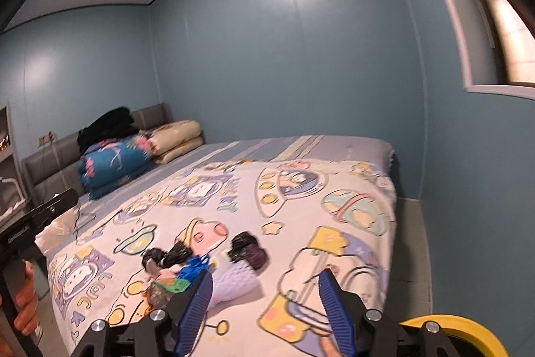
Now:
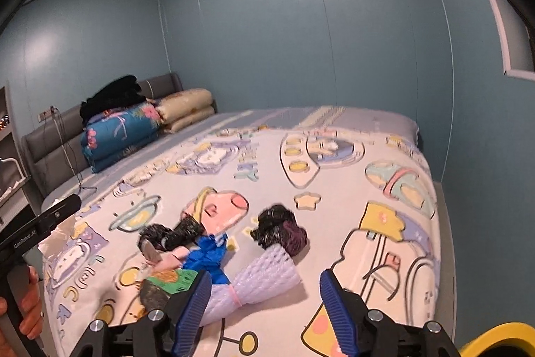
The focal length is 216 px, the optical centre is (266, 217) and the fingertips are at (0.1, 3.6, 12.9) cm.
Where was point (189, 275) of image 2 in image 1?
[182, 282]
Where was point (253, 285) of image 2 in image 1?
[225, 288]
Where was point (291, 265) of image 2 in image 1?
[252, 274]
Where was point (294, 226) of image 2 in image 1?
[257, 247]
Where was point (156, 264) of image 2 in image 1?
[157, 277]
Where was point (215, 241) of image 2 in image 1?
[201, 260]
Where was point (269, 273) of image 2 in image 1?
[237, 280]
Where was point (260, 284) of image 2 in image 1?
[230, 288]
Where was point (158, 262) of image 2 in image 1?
[158, 276]
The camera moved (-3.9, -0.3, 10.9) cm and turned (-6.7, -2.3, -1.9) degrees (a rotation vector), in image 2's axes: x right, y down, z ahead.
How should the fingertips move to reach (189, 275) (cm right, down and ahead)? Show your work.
In image 1: (182, 282)
Lens distortion: too large to triangulate
Estimated depth ~ 23.3 cm
Right of the camera ~ -9.0 cm
Down from the camera ~ 6.8 cm
From the fingertips = (right, down, depth) - fingertips = (-9.0, 6.8, 23.3) - (0.1, 3.6, 12.9) = (-9.1, 3.2, 10.4) cm
Would the fingertips close on that exact spot? no
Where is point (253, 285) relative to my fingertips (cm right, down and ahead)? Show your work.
In image 1: (225, 288)
Lens distortion: too large to triangulate
Estimated depth ~ 21.9 cm
Right of the camera ~ -1.4 cm
Down from the camera ~ 7.2 cm
From the fingertips = (right, down, depth) - fingertips = (-1.4, 7.2, 21.9) - (0.1, 3.6, 12.9) = (-1.5, 3.6, 9.0) cm
Would the fingertips close on that exact spot? no
